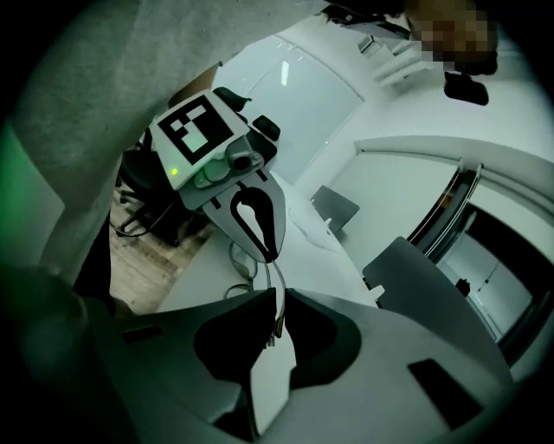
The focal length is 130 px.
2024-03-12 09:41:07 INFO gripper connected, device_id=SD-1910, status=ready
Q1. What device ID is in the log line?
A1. The device ID is SD-1910.

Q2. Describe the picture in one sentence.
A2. A tilted fisheye view of an office-like room shows a gripper in front of a white table, with a square black-and-white marker on a device, dark chairs and a person whose face is blurred.

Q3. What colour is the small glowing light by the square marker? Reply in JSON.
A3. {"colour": "green"}

Q4. What distance separates the point at (316, 255) from the camera?
A4. About 14.9 inches.

Q5. Please report the distance between the lens and the point at (329, 270).
A5. About 14.0 inches.

Q6. How much distance separates the camera from the point at (221, 153)?
A6. About 4.4 inches.

Q7. What's the camera depth reading for the point at (241, 259)?
A7. About 7.1 inches.

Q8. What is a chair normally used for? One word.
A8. Sitting

